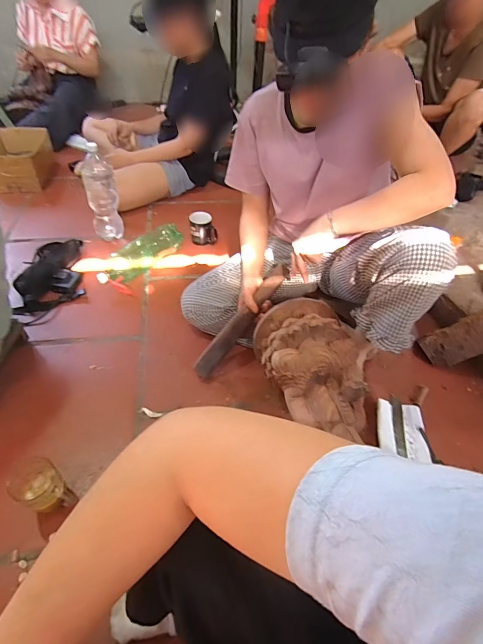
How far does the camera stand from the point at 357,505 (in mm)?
169

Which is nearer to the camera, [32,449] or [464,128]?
[32,449]

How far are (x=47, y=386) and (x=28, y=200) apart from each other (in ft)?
3.353

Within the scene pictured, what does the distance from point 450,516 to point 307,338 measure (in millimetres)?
625

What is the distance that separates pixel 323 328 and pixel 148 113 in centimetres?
205.8

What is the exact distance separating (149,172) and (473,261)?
4.132 ft

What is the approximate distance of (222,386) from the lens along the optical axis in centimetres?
91.2

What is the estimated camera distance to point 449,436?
85.7cm

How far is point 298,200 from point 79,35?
6.168ft

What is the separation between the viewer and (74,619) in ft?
0.762

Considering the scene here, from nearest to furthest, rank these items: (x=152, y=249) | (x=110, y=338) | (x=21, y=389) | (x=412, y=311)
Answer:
(x=412, y=311) < (x=21, y=389) < (x=110, y=338) < (x=152, y=249)

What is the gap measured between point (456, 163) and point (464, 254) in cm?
75.6

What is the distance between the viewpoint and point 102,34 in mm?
2172

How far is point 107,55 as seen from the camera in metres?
2.250

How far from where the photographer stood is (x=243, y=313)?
905 millimetres

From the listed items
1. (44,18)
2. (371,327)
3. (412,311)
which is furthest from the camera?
(44,18)

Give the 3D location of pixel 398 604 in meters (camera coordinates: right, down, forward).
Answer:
(0.063, 0.113, 0.140)

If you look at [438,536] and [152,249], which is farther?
[152,249]

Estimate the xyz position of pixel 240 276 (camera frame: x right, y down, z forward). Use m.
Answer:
(-0.002, -0.127, 0.966)

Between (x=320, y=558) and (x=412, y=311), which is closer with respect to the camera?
(x=320, y=558)

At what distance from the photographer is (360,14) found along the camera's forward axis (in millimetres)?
537

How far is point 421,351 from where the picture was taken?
1.005 m

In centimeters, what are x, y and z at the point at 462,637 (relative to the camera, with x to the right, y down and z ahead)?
(7.7, 10.9, 12.1)
